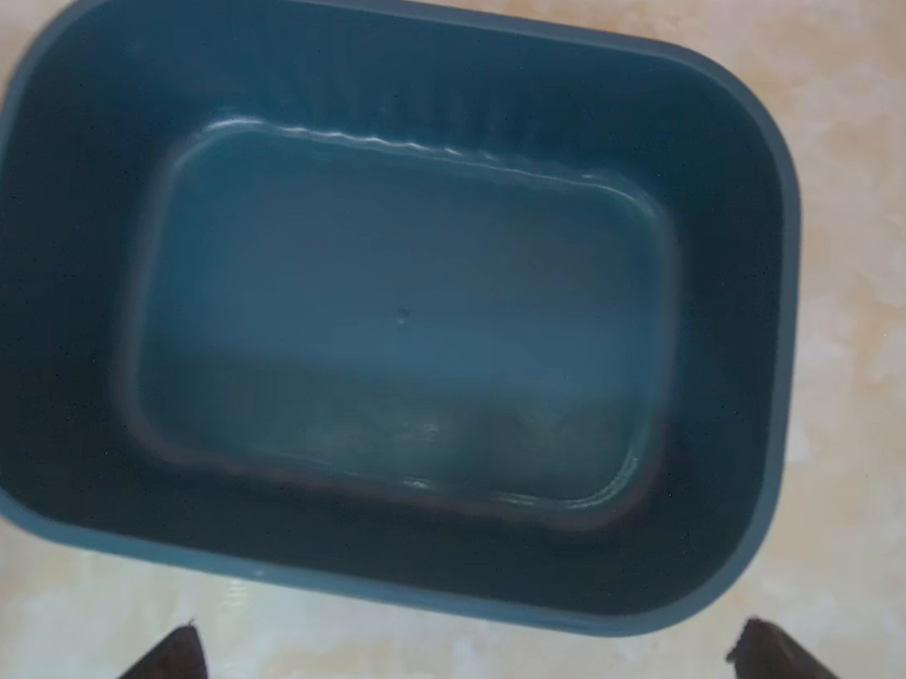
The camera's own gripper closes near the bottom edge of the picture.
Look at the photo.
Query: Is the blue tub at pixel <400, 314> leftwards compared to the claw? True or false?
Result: true
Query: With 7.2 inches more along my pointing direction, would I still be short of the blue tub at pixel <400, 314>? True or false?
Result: false
